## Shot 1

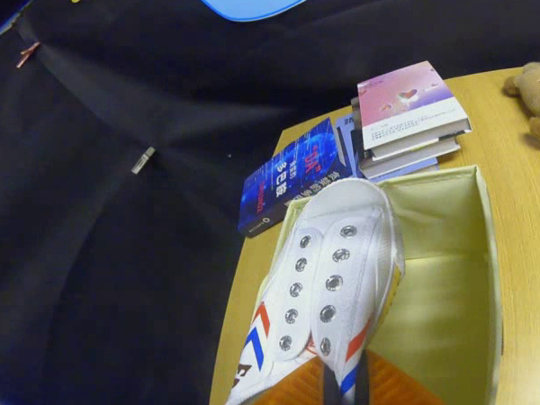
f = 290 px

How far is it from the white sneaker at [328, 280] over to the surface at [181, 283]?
874 mm.

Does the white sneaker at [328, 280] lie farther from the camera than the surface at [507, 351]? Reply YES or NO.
NO.

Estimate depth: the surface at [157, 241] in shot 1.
917 mm.

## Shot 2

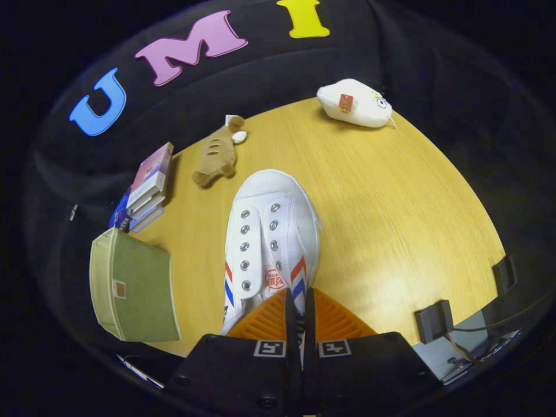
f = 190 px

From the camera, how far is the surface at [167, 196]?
548 mm.

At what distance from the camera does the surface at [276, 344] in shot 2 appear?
63 mm.

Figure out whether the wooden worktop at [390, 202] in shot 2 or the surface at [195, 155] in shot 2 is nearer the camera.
The wooden worktop at [390, 202] in shot 2.

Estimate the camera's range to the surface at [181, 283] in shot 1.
919 mm.

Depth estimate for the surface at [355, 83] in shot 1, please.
685 mm.

